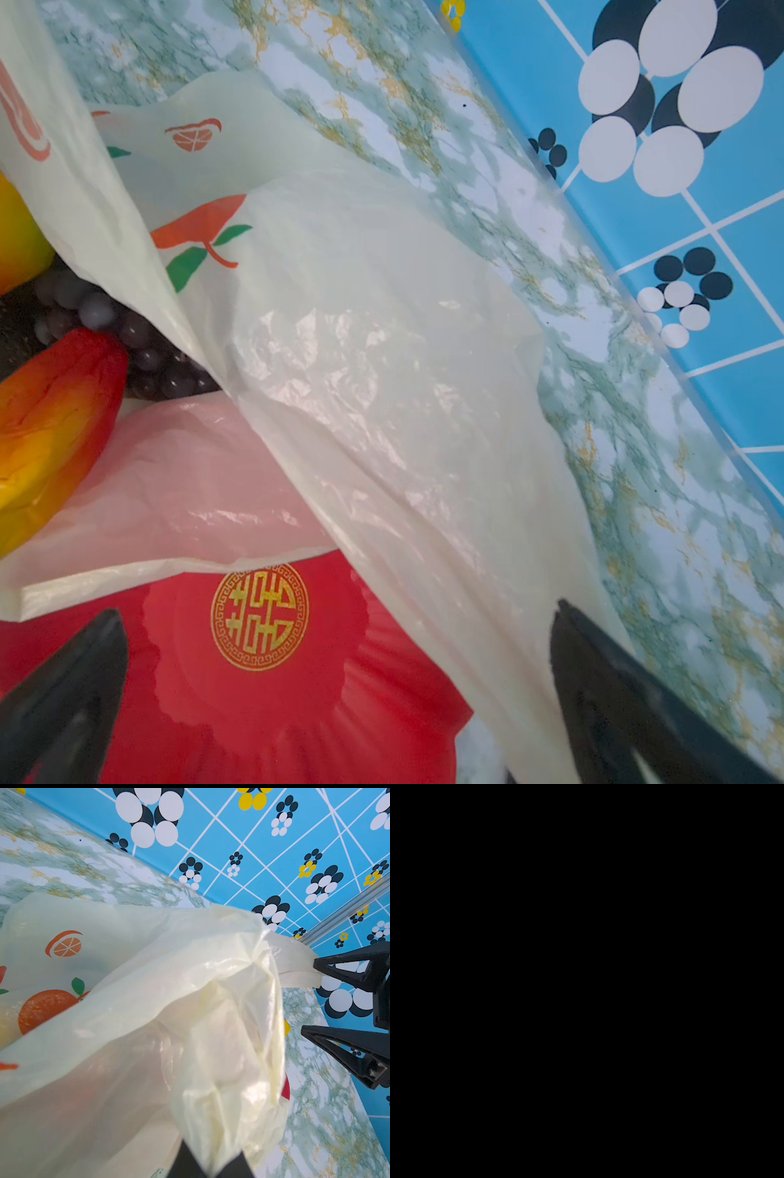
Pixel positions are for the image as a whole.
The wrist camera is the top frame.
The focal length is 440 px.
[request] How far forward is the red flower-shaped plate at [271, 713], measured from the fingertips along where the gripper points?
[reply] roughly 8.6 centimeters
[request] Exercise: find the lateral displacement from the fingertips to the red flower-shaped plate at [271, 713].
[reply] 3.7 centimeters left
